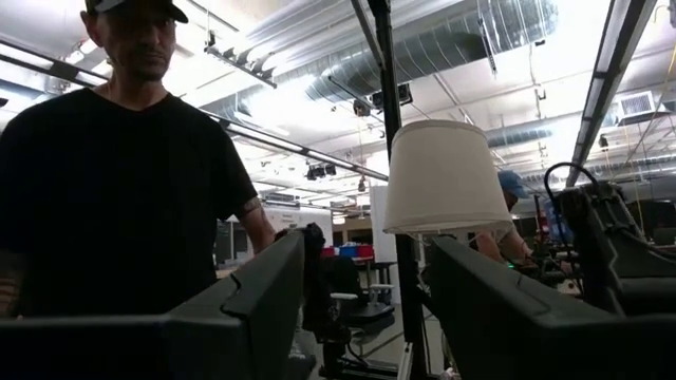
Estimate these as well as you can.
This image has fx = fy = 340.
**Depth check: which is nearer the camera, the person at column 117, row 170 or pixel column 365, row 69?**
The person at column 117, row 170.

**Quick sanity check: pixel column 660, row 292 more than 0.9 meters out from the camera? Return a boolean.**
False

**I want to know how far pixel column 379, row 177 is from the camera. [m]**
5.80 meters.

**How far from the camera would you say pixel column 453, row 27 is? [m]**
2.49 meters.

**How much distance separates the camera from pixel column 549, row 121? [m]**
4.53 meters.

